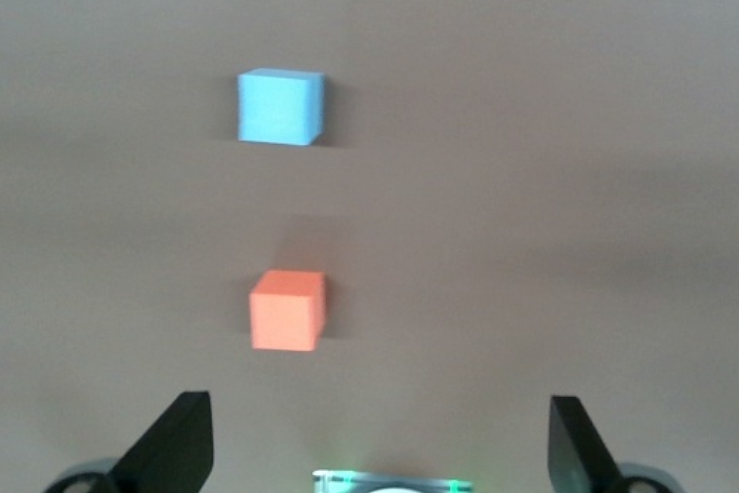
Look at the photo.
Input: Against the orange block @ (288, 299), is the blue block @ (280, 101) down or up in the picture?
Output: up
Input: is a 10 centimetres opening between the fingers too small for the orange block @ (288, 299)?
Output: no
